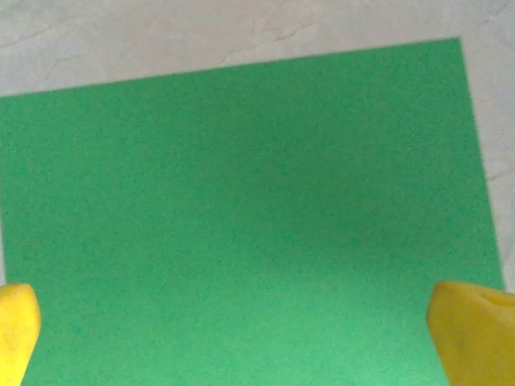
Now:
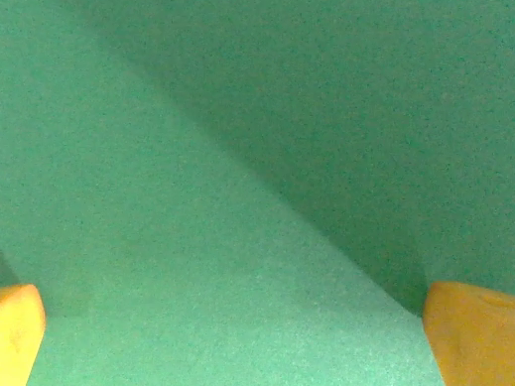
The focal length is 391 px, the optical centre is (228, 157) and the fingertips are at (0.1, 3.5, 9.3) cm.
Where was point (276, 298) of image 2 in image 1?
[276, 296]
